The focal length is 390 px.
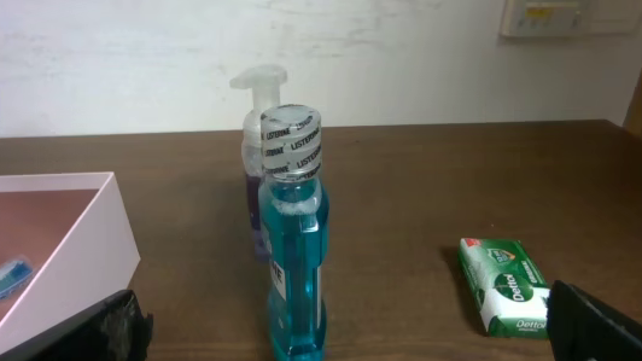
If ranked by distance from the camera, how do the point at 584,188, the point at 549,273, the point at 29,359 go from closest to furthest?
the point at 29,359, the point at 549,273, the point at 584,188

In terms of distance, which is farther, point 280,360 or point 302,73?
point 302,73

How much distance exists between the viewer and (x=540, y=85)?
0.640 m

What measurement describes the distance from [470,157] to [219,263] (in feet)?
1.220

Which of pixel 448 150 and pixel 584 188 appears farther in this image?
pixel 448 150

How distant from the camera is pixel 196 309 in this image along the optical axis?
0.315m

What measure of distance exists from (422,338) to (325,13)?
44.7 centimetres

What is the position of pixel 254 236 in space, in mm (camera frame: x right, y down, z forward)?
(-65, 53, 383)

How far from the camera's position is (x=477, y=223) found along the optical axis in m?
0.412

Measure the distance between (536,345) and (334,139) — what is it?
0.388 meters

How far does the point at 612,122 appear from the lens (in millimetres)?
666

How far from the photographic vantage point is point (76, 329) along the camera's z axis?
0.074m

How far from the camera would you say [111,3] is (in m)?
0.521

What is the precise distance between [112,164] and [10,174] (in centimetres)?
12.3

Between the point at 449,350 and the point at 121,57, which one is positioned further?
the point at 121,57

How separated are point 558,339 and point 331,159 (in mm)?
455

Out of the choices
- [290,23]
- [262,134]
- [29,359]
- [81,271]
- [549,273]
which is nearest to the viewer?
[29,359]

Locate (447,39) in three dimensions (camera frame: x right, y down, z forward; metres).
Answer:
(0.193, -0.216, 0.587)

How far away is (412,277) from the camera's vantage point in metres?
0.344

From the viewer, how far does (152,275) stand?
1.140 feet

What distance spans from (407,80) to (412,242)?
0.320 m

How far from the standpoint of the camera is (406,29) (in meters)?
0.573

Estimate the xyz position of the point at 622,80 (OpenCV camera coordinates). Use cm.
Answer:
(51.9, -17.3, 65.2)
